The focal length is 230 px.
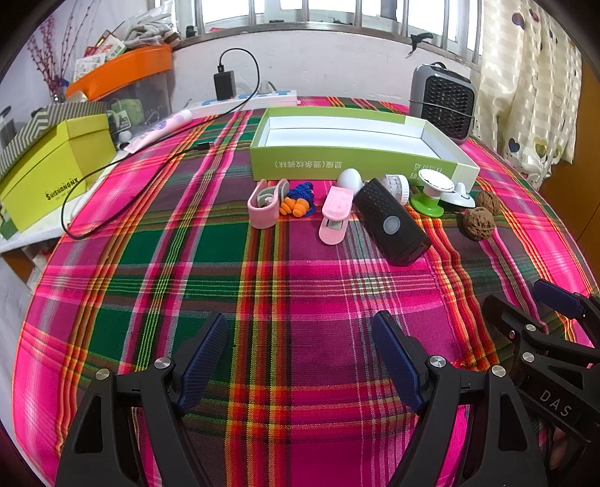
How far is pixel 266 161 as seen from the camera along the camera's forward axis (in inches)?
7.47

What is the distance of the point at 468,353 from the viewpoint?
101 millimetres

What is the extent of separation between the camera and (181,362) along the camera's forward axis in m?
0.070

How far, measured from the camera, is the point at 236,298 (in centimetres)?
13.1

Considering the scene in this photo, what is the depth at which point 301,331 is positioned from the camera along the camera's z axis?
0.117m

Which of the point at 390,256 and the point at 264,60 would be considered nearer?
the point at 390,256

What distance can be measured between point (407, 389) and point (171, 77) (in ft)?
2.519

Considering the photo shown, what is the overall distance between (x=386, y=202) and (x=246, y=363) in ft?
0.438

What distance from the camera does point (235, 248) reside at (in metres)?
0.155

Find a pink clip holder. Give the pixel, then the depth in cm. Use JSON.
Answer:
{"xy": [262, 204], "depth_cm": 17.0}

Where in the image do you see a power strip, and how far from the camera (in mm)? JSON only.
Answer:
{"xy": [254, 102], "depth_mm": 388}

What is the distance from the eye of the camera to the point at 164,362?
6.7cm

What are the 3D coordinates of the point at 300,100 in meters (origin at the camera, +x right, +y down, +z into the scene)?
(0.002, -0.352, 0.444)

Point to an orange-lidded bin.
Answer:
(123, 71)

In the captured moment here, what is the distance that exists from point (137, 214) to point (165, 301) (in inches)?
4.67

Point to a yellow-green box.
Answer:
(53, 169)

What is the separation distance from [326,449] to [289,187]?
178mm

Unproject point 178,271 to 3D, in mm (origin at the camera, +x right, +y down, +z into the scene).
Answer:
(-83, 11, 143)

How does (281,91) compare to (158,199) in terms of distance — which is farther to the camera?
(281,91)

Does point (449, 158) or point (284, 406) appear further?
point (449, 158)

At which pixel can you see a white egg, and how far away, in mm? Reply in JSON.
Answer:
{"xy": [349, 180], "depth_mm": 173}

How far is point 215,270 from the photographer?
14.3cm
